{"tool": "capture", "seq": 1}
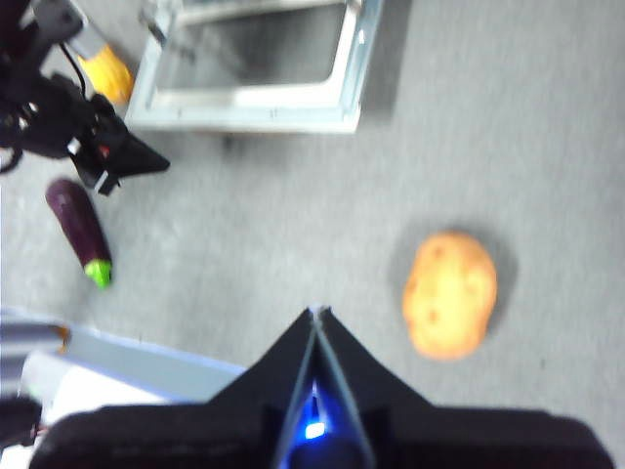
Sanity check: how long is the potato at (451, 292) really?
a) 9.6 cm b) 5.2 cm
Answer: a
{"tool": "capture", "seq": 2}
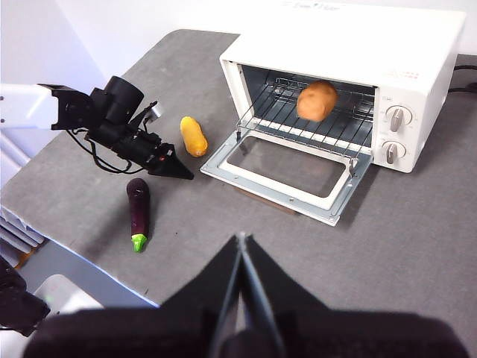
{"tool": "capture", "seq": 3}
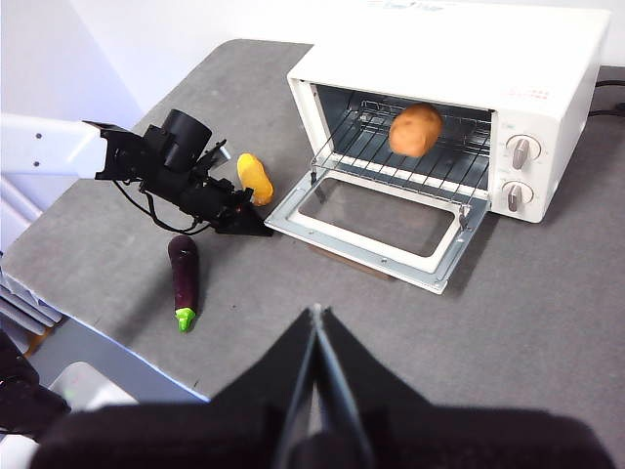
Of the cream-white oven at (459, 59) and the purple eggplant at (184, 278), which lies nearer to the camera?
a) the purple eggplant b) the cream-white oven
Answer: b
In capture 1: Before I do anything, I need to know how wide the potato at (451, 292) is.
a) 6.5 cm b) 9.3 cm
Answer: a
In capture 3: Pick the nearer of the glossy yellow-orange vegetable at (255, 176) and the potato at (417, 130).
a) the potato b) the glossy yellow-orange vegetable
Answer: a
